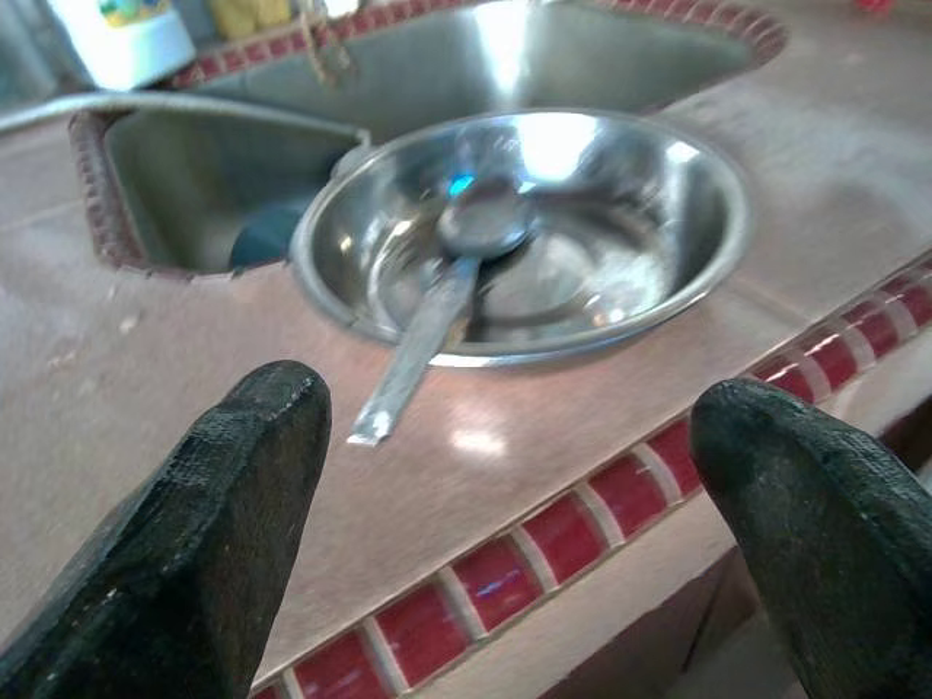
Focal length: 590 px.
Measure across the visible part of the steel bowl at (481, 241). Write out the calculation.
Physical size ~ 14.5 cm
Edges: (292, 267), (748, 206)
Size in the image = sqrt((748 - 292)**2 + (267 - 206)**2) = 460 px
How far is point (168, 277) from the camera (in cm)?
24.9
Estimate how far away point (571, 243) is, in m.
0.226
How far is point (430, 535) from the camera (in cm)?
14.7
